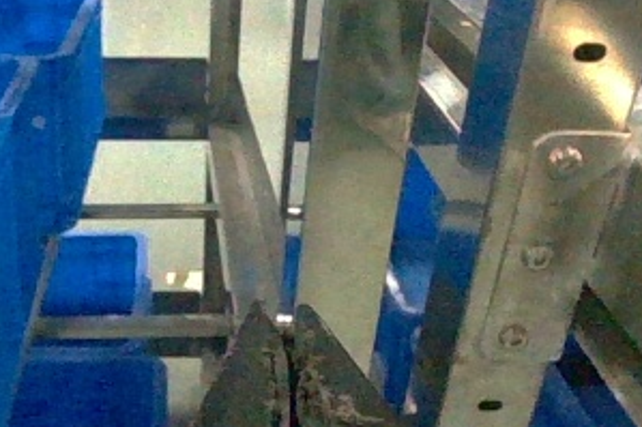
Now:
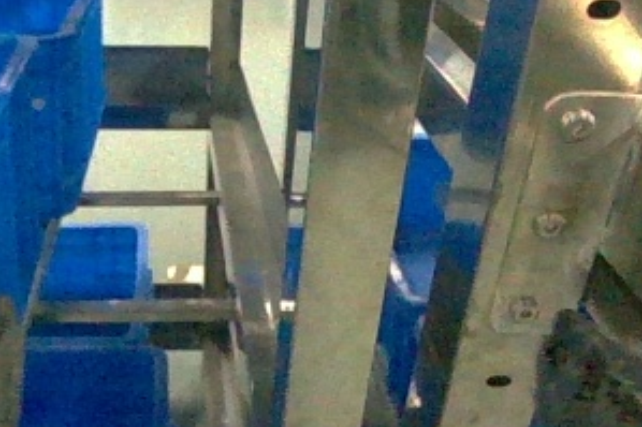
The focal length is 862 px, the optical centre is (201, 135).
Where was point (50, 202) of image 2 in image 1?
[51, 219]
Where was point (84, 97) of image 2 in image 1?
[84, 112]
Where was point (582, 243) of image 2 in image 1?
[570, 274]
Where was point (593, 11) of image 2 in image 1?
[580, 54]
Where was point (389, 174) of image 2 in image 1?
[382, 212]
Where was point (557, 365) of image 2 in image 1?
on the gripper
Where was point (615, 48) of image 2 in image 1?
[601, 88]
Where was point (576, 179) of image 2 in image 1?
[564, 214]
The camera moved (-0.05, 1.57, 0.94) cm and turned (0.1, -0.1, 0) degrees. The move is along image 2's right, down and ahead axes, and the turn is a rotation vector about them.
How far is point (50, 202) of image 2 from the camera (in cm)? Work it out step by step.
In image 1: (51, 219)
Lens distortion: small
Corrected for the turn = (51, 219) rotated by (-0.1, 0.1, 0) degrees = (53, 220)
Disparity in y = 220 - 202 = 18 px
Pixels from centre = 220 - 135 = 85 px
Depth = (focal length × move down - pixels from centre × move ahead) / disparity = (862 × 1.57 - 85 × 0.94) / 18 = (1353.34 - 79.9) / 18 = 1273.44 / 18 = 70.7 cm
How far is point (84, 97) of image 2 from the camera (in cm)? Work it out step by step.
In image 1: (84, 112)
Lens distortion: small
Corrected for the turn = (84, 112) rotated by (-0.1, 0.1, 0) degrees = (86, 114)
Disparity in y = 114 - 97 = 17 px
Pixels from centre = 114 - 135 = -21 px
Depth = (focal length × move down - pixels from centre × move ahead) / disparity = (862 × 1.57 - (-21) × 0.94) / 17 = (1353.34 - (-19.74)) / 17 = 1373.08 / 17 = 80.8 cm
